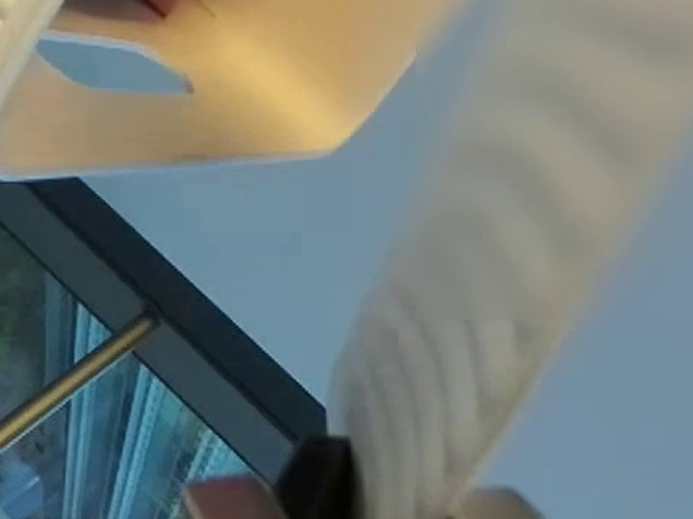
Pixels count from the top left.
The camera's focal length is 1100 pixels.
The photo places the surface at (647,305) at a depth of 100 centimeters.
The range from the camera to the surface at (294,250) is 141 centimeters.
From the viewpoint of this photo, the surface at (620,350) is 102 centimeters away.
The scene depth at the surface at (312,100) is 52 centimeters.
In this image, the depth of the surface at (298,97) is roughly 52 centimeters.
